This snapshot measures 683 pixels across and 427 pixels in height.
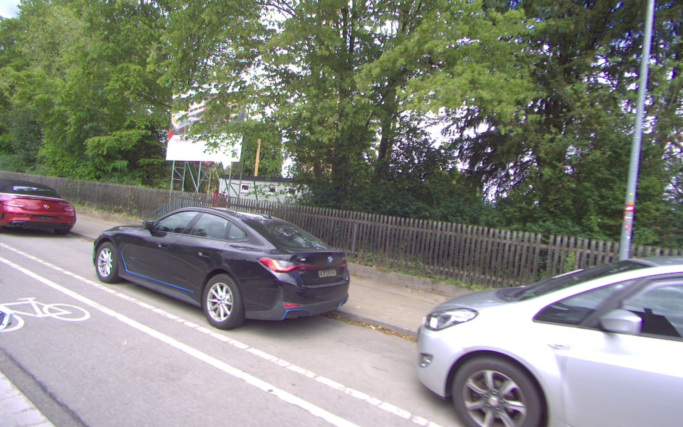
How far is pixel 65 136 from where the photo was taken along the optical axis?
54.7ft

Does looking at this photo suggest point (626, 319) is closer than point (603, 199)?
Yes

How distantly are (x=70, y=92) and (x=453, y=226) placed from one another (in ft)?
59.5

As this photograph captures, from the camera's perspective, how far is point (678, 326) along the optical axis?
3334mm

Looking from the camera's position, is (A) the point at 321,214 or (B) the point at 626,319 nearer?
(B) the point at 626,319

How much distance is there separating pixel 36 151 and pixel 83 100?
27.5ft

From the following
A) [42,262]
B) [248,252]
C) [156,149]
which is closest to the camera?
[248,252]

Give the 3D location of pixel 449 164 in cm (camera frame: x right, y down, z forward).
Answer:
(273, -145, 900)

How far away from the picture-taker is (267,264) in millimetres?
4299

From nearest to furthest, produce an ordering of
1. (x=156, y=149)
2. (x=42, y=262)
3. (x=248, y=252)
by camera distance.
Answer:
(x=248, y=252) → (x=42, y=262) → (x=156, y=149)

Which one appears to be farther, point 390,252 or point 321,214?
point 321,214

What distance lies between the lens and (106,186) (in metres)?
15.3

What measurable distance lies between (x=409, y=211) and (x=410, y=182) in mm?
790

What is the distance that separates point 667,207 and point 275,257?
681 cm

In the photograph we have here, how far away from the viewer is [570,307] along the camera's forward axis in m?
2.59

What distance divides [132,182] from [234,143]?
795cm

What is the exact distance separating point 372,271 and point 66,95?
1638 cm

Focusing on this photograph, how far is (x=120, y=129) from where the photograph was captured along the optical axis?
19323 millimetres

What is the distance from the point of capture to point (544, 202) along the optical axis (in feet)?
27.0

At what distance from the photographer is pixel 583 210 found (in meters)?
8.21

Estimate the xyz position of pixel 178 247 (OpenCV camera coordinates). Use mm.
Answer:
(-2261, 322, 4808)

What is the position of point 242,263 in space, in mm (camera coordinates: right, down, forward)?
(-1197, 467, 4171)

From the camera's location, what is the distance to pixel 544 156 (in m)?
6.83
